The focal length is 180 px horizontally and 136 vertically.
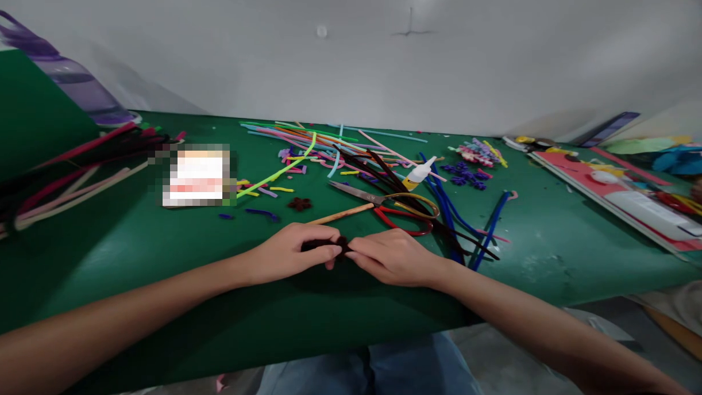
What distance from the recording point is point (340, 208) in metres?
0.298

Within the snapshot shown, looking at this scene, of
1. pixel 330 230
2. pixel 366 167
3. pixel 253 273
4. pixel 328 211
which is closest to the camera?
pixel 253 273

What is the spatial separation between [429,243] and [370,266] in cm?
14.3

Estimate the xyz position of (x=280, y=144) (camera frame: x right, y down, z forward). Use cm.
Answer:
(-15.7, -15.5, 39.1)

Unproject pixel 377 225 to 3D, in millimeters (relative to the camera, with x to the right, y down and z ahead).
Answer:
(42, 60, 289)

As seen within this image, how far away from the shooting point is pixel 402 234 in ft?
0.699

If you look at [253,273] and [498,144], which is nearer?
[253,273]

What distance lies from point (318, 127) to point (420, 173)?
328mm

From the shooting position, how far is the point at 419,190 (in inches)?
14.74

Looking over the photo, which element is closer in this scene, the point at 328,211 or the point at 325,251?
the point at 325,251

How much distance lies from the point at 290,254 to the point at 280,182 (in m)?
0.195

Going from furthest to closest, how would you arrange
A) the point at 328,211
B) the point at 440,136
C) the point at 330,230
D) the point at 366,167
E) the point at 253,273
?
the point at 440,136 > the point at 366,167 > the point at 328,211 > the point at 330,230 > the point at 253,273

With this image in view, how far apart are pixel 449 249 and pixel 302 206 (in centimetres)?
24.4

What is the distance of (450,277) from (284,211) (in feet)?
0.795

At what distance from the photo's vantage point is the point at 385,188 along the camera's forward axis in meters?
0.344

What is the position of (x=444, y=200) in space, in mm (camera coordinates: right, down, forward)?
(183, 8, 352)

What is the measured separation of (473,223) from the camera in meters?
0.327

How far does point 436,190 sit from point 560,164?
51.0cm

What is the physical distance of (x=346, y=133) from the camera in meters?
0.486

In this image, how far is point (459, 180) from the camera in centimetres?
41.1

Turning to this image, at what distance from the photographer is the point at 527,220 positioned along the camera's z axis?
14.49 inches

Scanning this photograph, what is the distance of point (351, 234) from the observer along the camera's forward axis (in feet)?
0.874

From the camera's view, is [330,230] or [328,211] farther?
[328,211]
